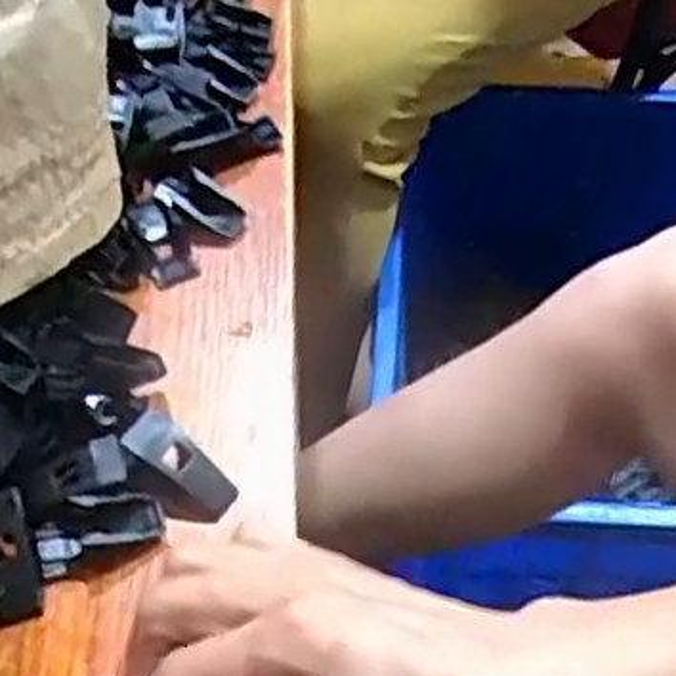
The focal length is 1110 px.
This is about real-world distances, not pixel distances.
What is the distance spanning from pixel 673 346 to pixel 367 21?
35.5cm

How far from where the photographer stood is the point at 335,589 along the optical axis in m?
0.297

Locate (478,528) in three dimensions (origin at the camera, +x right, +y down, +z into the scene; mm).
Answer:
(69, 94, 543)

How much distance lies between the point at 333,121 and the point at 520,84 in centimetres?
28.8

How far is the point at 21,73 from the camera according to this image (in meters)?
0.346

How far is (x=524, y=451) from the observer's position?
0.511 m

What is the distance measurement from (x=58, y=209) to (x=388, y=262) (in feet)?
1.459

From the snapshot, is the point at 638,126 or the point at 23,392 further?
the point at 638,126

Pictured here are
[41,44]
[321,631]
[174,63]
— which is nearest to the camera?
[321,631]

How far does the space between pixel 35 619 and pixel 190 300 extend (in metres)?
0.136

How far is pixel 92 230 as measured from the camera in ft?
1.319

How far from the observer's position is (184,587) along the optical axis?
0.312 m

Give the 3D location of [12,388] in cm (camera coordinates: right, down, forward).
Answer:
(-11.0, 1.7, 37.5)

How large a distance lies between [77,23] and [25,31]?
0.029 m

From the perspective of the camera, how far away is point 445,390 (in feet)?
1.731

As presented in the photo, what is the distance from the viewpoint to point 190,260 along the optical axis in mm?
444

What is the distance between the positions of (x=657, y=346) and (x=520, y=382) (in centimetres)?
6.6

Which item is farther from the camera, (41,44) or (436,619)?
(41,44)

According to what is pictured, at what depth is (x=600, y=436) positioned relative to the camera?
50.5 cm

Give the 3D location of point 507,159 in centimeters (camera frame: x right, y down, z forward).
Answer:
(15.4, -16.2, 100.9)

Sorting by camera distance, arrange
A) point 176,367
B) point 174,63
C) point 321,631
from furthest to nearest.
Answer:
point 174,63
point 176,367
point 321,631

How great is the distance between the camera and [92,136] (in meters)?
0.392

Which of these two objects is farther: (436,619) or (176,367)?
(176,367)
